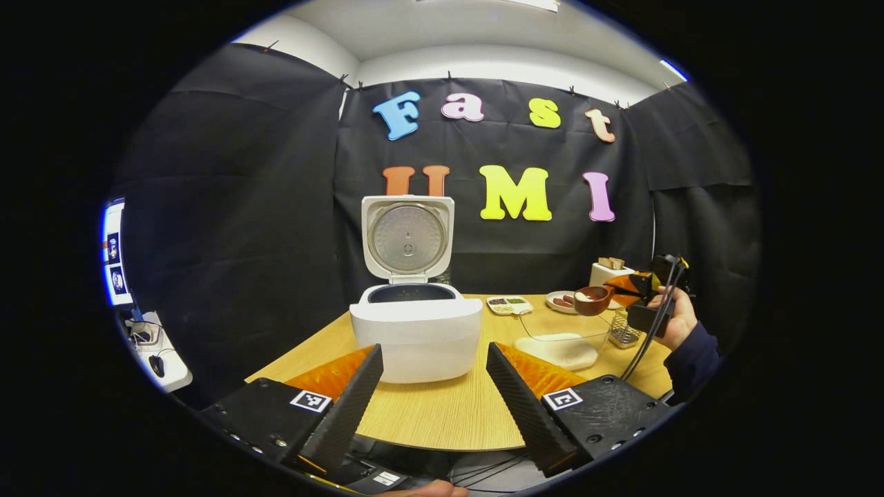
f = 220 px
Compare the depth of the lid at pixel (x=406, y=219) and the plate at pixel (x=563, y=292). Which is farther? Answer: The plate.
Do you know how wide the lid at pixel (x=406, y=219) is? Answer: 22.1 cm.
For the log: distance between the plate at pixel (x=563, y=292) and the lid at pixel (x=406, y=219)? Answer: 69.6 cm.
